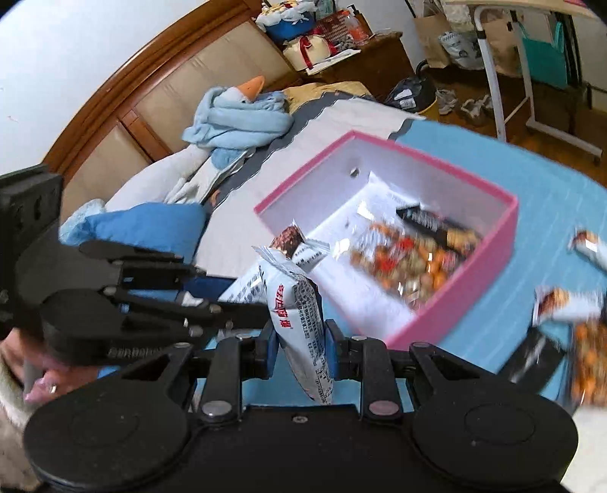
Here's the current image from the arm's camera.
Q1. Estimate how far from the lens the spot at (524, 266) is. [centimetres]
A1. 26.2 cm

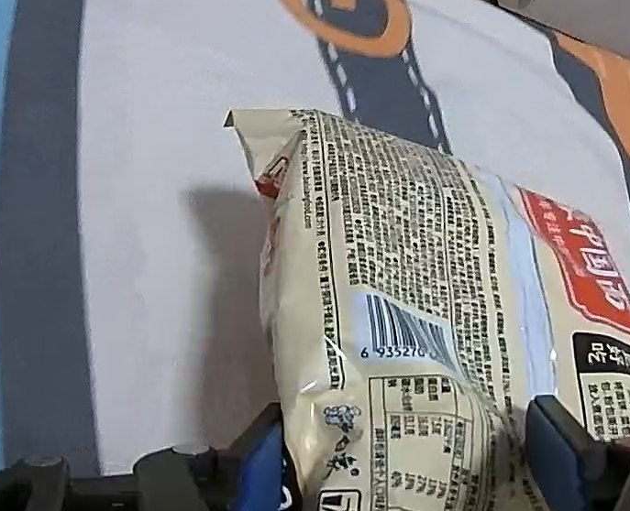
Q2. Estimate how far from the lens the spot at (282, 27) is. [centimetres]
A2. 34.7 cm

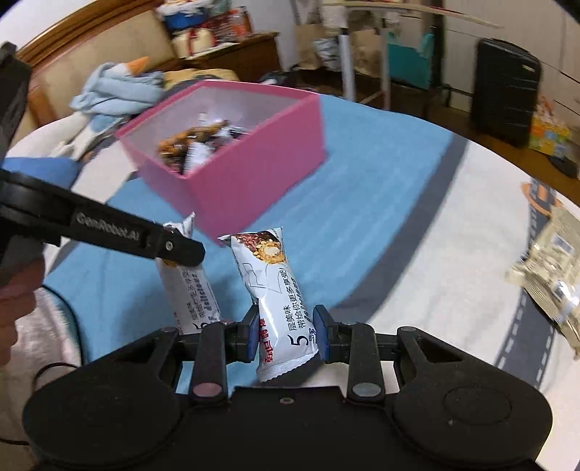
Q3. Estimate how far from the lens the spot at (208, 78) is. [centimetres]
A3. 84.3 cm

